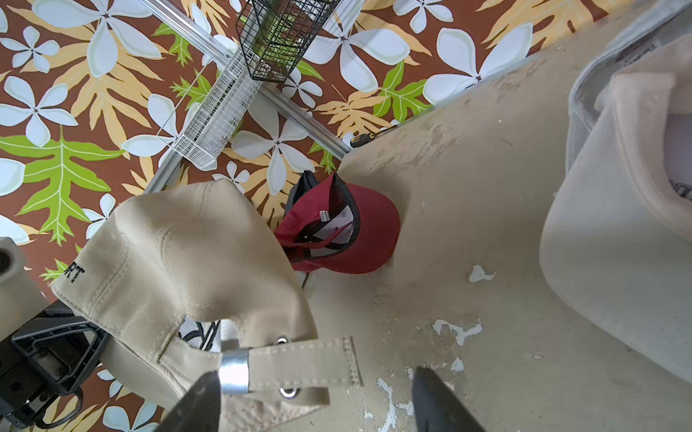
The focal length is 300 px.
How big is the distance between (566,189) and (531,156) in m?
0.188

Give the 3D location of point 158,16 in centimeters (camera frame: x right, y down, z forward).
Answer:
(-48.8, -48.3, 73.6)

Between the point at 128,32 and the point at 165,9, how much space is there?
0.108 m

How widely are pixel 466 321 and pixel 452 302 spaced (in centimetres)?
2.9

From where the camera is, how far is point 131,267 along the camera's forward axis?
0.202m

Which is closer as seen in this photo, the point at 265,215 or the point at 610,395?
the point at 610,395

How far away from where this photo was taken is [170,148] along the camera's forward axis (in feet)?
2.414

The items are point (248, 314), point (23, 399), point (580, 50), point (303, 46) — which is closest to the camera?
point (248, 314)

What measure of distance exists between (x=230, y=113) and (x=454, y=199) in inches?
19.92

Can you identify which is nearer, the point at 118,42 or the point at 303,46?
the point at 303,46

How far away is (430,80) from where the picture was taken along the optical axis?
2.106ft

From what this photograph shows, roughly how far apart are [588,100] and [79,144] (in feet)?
2.933

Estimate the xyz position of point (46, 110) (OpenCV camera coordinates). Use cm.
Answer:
(-67.0, -21.9, 60.4)

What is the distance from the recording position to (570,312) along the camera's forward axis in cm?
28.3

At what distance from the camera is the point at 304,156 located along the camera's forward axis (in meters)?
0.943

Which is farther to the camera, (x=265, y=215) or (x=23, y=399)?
(x=265, y=215)

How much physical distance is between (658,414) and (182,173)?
33.56 inches

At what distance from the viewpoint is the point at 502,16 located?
1.606 feet

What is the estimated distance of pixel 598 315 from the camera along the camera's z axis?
9.36 inches

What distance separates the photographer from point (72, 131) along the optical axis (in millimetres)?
628

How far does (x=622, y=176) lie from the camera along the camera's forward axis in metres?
0.222

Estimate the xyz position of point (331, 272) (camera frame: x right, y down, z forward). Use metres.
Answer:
(-0.034, 0.113, 0.645)

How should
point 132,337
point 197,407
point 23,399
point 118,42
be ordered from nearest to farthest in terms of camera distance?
point 197,407 < point 132,337 < point 23,399 < point 118,42
